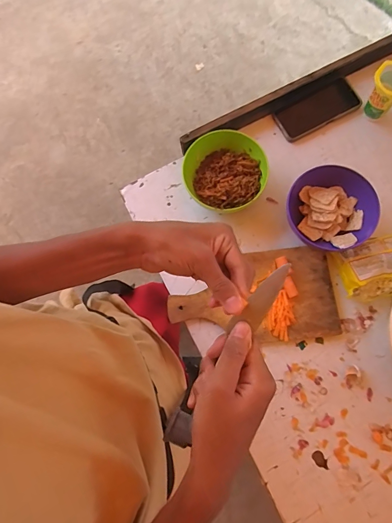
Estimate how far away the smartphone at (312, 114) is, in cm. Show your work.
Opposite edges: (280, 129), (354, 90)
Physical span parallel to the image plane ≈ 16.8 cm
Span in pixels = √((354 - 280)² + (129 - 90)²) = 84 px
Focal length ≈ 340 px
Distance from the camera = focal length × physical span / span in pixels = 340 × 16.8 / 84 = 68.0 cm
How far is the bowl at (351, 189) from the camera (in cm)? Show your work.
Opposite edges: (286, 208), (380, 208)
Physical span parallel to the image plane ≈ 16.8 cm
Span in pixels = 380 - 286 = 94 px
Distance from the camera = focal length × physical span / span in pixels = 340 × 16.8 / 94 = 60.8 cm
